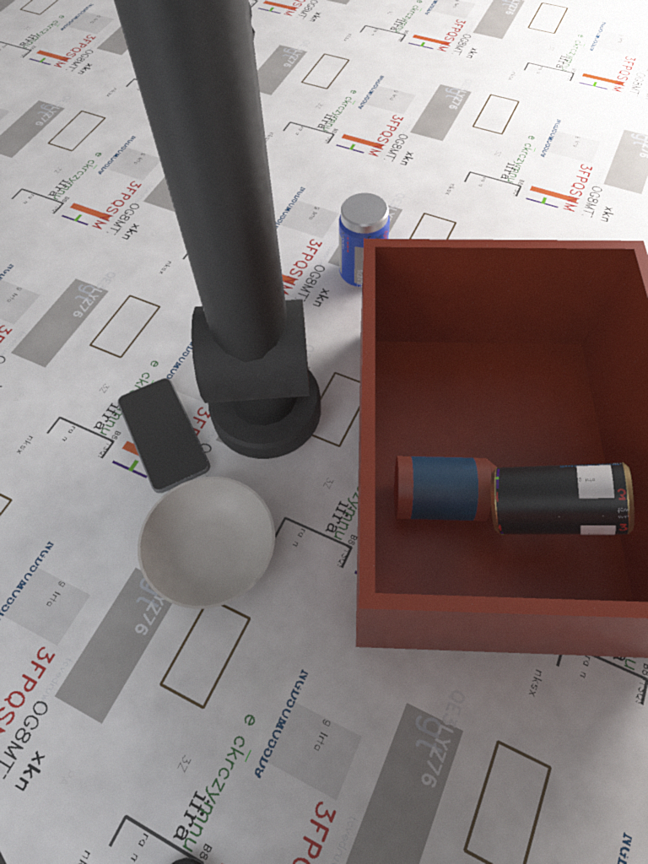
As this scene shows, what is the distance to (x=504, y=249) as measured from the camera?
2.173 feet

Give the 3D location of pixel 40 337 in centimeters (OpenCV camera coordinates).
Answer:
(-38.5, -12.9, 83.7)

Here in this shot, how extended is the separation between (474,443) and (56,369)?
545 mm

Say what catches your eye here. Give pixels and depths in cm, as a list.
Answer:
- bowl (206, 542): 68.3 cm
- jar (358, 227): 76.6 cm

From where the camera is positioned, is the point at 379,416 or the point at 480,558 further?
the point at 379,416

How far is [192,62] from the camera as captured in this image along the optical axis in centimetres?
36.6

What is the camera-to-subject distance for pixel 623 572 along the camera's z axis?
65.5cm

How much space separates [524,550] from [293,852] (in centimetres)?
36.8

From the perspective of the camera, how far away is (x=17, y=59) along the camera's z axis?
3.812 feet

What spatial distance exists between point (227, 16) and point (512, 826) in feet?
2.179

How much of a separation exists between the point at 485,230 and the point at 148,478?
59.7 centimetres

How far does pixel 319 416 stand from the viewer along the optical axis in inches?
29.43

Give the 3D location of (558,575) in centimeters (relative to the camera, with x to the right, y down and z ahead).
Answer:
(25.0, 15.3, 65.6)

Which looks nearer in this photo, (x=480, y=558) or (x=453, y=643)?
(x=453, y=643)

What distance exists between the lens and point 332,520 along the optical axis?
2.285 feet

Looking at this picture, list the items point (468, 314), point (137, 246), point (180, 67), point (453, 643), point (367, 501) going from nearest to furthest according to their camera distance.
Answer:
point (180, 67) < point (367, 501) < point (453, 643) < point (468, 314) < point (137, 246)

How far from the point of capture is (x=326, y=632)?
637mm

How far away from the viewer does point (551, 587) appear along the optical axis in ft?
2.130
